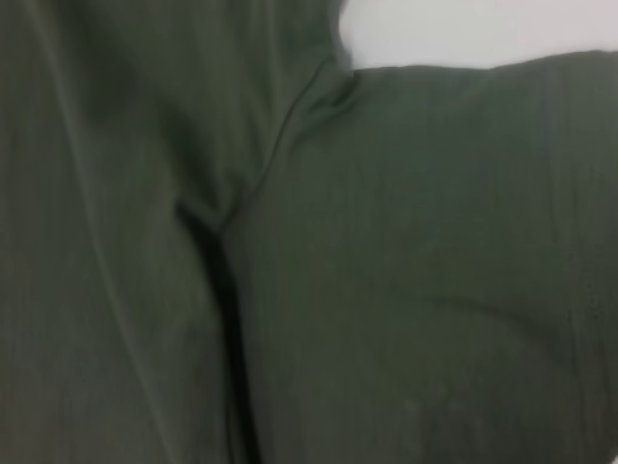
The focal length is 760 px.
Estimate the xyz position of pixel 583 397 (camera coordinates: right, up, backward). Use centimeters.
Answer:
(7.0, -4.2, -19.4)

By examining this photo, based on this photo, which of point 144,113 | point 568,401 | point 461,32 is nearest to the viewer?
point 568,401

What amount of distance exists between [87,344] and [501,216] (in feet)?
0.485

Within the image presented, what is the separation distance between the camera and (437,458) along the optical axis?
0.205 metres

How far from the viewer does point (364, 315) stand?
225 millimetres

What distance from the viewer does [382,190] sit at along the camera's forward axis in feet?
0.753

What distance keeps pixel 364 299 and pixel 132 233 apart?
8.9 centimetres

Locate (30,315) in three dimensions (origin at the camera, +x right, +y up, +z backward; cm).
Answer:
(-10.1, -3.0, -28.3)

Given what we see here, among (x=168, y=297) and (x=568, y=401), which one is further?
(x=168, y=297)

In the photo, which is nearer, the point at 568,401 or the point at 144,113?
the point at 568,401

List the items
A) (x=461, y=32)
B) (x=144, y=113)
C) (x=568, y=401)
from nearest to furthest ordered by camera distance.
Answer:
(x=568, y=401), (x=461, y=32), (x=144, y=113)

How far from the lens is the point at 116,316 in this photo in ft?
0.865

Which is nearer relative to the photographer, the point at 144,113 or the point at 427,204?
the point at 427,204

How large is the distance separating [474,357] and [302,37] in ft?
0.384

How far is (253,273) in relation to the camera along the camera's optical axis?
0.244 meters

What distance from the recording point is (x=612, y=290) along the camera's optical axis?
0.643 feet

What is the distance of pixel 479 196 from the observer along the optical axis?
0.707 feet

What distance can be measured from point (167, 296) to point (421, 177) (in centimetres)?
9.4

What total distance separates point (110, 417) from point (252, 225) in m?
0.080

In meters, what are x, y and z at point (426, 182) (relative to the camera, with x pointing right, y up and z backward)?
(0.034, 0.014, -0.223)

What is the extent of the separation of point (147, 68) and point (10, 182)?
72 millimetres

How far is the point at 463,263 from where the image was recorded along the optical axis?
214mm

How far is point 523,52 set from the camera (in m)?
0.218
